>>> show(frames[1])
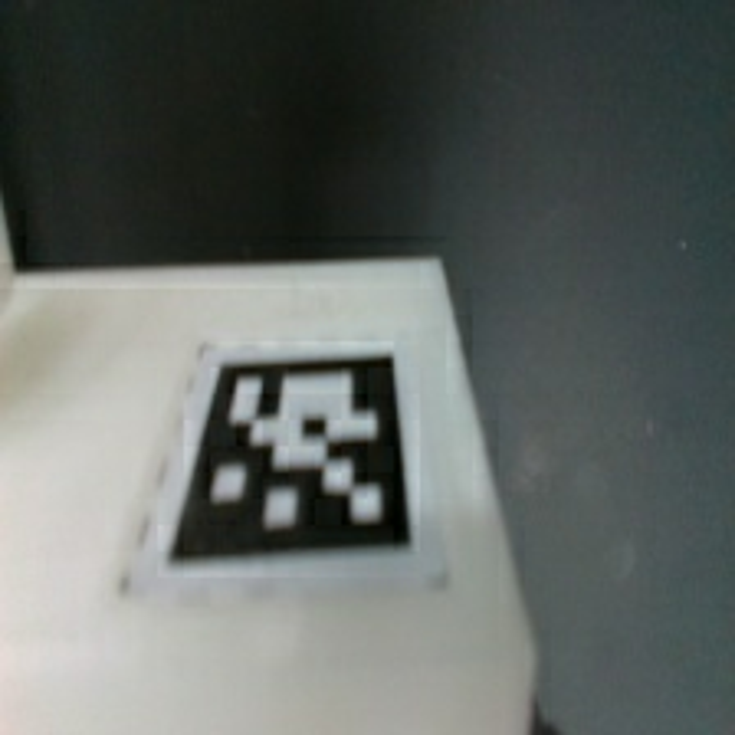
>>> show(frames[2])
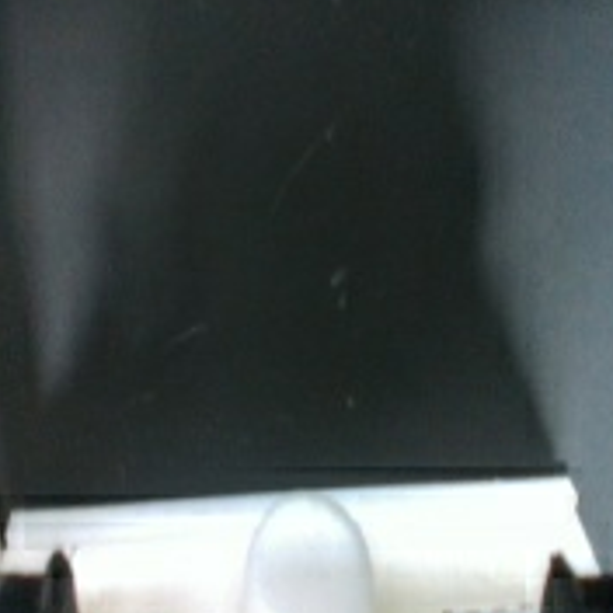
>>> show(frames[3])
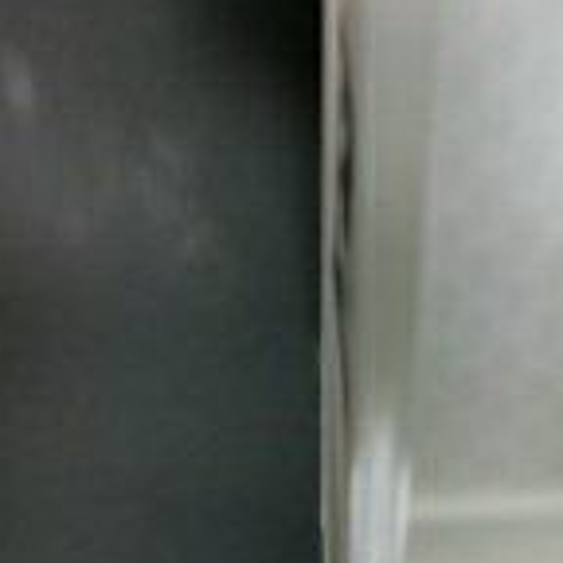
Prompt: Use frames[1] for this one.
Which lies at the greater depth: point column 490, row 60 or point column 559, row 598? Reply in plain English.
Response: Seen from the camera, of point column 490, row 60 and point column 559, row 598 the further one is point column 559, row 598.

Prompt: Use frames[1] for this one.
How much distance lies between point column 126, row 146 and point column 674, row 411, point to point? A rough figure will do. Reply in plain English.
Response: Point column 126, row 146 and point column 674, row 411 are 14 cm apart.

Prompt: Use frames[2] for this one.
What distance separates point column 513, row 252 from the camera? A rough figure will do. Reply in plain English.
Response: The depth at point column 513, row 252 is 10 cm.

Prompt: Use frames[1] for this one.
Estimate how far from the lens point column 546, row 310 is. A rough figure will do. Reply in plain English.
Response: The distance between the lens and point column 546, row 310 is 13 cm.

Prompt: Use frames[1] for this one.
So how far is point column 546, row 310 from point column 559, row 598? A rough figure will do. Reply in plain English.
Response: The distance separating point column 546, row 310 and point column 559, row 598 is roughly 5 cm.

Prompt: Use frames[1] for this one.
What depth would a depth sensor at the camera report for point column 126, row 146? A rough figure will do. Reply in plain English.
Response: Point column 126, row 146 is at a depth of 12 cm.

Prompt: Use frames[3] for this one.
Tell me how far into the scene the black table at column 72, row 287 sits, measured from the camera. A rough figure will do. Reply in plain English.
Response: The camera sees the black table at column 72, row 287 at a depth of 10 cm.

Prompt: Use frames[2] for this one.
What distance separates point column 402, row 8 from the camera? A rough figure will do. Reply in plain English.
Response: Seen from the camera, point column 402, row 8 lies at a depth of 9 cm.

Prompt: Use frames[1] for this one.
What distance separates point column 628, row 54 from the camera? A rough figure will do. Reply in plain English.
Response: In camera coordinates, point column 628, row 54 has a depth of 11 cm.

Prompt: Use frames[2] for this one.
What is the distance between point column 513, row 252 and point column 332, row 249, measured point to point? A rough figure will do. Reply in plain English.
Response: The actual distance between point column 513, row 252 and point column 332, row 249 is close to 3 cm.

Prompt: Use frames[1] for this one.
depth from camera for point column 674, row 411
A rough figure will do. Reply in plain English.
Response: From where the picture was taken, point column 674, row 411 is about 13 cm away.

